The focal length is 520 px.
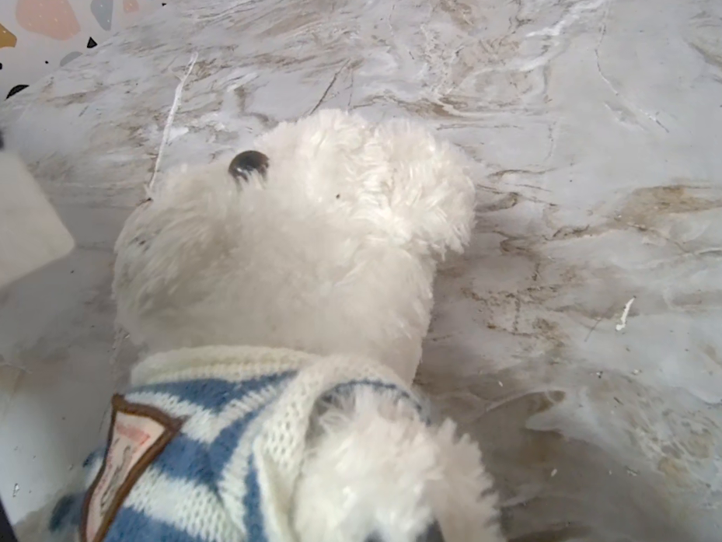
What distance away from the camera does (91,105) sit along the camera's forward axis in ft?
1.66

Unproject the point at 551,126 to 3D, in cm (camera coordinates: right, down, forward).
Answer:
(12.2, -8.6, 32.1)

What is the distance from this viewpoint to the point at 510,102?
1.136 feet

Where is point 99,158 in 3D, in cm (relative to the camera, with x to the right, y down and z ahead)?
(-20.9, -8.7, 44.0)

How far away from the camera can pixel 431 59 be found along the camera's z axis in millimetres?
407

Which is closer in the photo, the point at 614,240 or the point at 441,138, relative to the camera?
the point at 614,240

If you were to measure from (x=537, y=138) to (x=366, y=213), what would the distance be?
17.7 cm

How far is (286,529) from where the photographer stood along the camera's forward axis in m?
0.10

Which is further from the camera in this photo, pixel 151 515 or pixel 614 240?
pixel 614 240

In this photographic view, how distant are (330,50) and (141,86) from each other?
0.19 metres

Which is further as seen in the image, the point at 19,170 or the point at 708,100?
the point at 708,100

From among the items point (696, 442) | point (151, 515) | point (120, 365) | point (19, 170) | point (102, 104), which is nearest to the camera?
point (19, 170)

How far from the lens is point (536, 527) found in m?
0.19

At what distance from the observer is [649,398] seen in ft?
0.67

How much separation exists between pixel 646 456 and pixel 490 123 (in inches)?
8.49

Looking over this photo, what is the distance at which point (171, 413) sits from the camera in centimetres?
14.1

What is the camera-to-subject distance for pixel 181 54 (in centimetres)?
53.1

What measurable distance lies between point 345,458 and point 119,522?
0.06 m

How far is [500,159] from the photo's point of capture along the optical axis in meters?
0.31

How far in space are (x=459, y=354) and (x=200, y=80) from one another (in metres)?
0.37

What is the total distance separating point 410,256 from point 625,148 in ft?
0.60

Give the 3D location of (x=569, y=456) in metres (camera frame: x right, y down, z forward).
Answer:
(0.081, 0.067, 0.201)

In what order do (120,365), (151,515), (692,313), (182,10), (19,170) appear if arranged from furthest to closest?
(182,10)
(120,365)
(692,313)
(151,515)
(19,170)
